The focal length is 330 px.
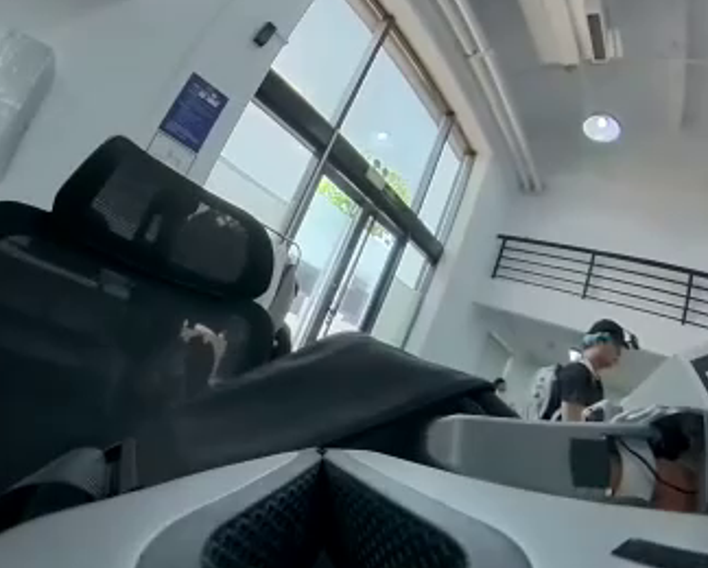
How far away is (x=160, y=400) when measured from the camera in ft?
1.426

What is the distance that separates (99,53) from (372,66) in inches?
108.30

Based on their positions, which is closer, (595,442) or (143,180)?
(595,442)

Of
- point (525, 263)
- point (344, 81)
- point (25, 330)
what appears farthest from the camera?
point (525, 263)

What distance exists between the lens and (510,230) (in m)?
5.474

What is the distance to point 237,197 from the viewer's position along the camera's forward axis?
2467 millimetres

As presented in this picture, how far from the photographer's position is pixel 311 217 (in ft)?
10.022

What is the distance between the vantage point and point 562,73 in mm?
3846

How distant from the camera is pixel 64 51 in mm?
1173

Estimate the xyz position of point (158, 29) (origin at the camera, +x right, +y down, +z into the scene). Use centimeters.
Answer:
(-114.0, -156.9, 151.1)

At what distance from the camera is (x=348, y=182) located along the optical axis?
10.732 ft

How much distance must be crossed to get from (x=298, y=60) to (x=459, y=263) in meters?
3.340

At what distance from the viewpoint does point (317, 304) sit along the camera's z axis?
3283 millimetres

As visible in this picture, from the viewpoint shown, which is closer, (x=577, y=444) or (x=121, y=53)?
(x=577, y=444)

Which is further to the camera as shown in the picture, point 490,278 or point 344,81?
point 490,278

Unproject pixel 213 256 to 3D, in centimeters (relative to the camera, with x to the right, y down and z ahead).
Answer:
(-22.9, -4.6, 50.8)

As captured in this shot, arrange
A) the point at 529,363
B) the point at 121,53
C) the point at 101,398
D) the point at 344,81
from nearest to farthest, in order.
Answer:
the point at 101,398 → the point at 121,53 → the point at 344,81 → the point at 529,363

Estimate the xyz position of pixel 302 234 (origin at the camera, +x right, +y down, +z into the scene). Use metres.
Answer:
(-0.471, -0.459, 3.008)

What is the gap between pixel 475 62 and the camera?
11.822 ft

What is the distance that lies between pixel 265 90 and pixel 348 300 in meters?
2.222

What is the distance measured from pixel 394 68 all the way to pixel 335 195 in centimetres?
182.1

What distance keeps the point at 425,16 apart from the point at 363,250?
2750 mm

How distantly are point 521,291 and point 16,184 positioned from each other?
229.31 inches
